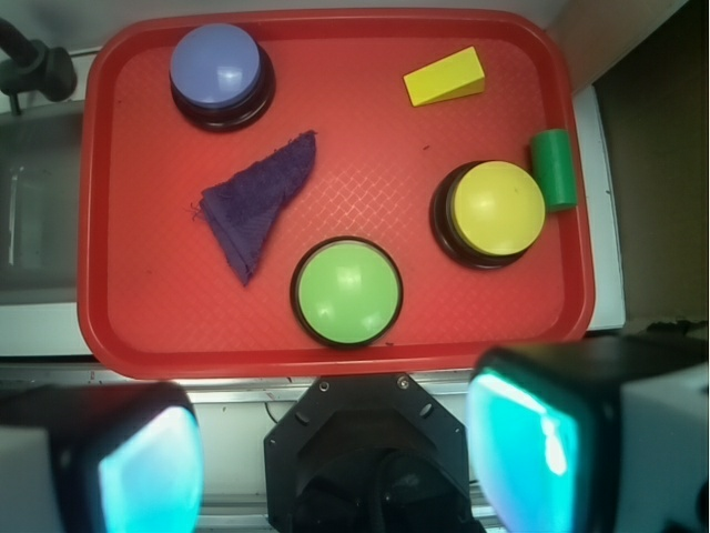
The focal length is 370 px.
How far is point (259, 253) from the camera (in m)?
0.312
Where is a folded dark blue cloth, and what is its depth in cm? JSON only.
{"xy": [252, 205], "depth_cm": 31.3}
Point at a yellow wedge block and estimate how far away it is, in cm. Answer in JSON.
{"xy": [444, 79], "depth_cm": 31.8}
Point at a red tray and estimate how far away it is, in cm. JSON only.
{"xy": [133, 322], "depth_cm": 31.2}
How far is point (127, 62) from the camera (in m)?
0.331
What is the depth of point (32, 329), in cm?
31.5
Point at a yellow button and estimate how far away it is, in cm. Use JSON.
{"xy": [497, 210], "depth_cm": 28.4}
